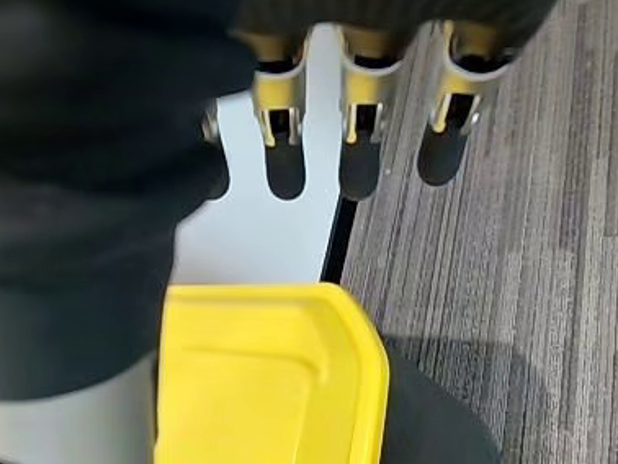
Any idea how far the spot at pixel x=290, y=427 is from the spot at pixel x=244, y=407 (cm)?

Approximately 4.0 centimetres.

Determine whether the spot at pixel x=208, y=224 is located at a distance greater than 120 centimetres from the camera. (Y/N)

N.

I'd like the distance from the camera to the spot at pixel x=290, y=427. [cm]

Estimated at 30.8 centimetres.

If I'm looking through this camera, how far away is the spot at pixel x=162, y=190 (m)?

Roughly 0.057 metres.

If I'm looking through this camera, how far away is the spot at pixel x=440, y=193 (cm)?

Approximately 83.9 centimetres.

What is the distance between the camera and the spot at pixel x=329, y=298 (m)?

Depth: 0.345 metres.

